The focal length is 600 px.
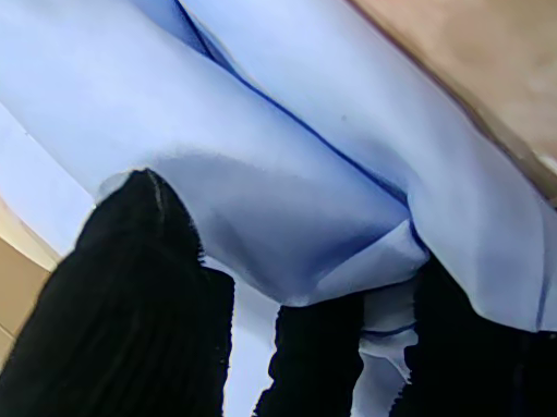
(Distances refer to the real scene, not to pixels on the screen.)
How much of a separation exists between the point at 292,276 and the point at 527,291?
0.146 ft

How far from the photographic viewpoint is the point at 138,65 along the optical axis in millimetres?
129

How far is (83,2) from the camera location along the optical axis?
13.1 cm

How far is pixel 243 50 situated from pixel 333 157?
0.028 metres

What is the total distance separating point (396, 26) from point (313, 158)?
2.8 centimetres

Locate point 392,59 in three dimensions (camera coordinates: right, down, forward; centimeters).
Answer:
(2.0, -2.6, 11.4)

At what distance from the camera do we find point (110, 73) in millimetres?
130

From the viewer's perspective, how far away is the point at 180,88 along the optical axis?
0.419ft

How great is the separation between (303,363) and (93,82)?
0.076 meters

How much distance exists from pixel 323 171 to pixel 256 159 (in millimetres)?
14

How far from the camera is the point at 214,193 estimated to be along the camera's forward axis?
0.126 metres

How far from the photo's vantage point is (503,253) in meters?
0.104

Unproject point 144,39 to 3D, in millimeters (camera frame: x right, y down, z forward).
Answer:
(-29, -35, 129)

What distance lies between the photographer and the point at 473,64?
0.355 feet

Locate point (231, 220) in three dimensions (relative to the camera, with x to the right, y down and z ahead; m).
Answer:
(-0.010, 0.003, 0.126)

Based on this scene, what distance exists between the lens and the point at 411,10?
0.367ft

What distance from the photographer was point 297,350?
0.123 m
